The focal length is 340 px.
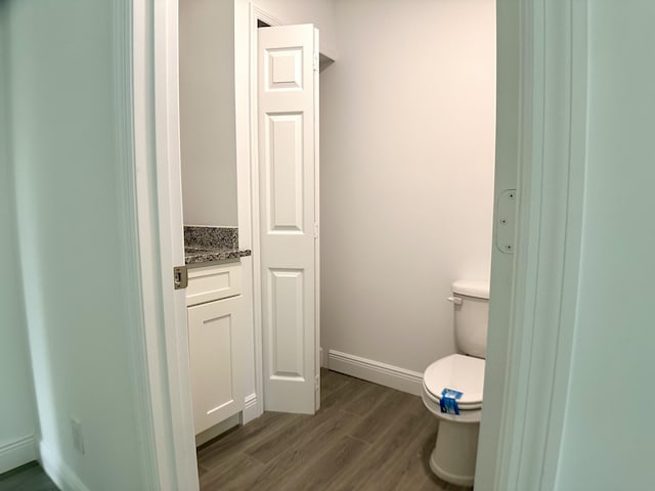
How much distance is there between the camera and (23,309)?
1548mm

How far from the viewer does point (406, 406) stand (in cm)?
203

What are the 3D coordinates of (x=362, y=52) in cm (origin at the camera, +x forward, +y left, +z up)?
(221, -23, 124)

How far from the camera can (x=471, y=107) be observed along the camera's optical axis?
6.15 ft

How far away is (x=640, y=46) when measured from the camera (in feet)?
1.19

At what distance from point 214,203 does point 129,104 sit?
3.47ft

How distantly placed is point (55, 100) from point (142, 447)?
1141mm

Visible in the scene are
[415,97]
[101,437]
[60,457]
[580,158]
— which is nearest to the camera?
[580,158]

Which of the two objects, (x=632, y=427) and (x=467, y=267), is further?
(x=467, y=267)

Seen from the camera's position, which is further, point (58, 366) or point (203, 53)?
point (203, 53)

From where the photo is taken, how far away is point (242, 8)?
173 centimetres

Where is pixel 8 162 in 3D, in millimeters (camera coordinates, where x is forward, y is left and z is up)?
(1485, 1373, 359)

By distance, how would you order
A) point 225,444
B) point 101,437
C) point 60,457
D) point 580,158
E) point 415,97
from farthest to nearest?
point 415,97
point 225,444
point 60,457
point 101,437
point 580,158

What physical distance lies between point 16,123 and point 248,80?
1011mm

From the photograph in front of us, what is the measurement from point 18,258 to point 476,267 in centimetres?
222

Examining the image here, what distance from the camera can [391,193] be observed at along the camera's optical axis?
2.19 metres

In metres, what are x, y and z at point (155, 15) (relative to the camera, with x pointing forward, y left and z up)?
(0.84, 0.42, 0.56)

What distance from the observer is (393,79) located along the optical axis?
211cm

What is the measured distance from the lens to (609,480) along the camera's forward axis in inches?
16.4

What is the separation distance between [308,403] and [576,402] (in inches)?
68.8

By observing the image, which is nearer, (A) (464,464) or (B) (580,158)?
(B) (580,158)

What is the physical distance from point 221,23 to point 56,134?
1028 millimetres

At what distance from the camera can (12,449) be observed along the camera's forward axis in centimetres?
156
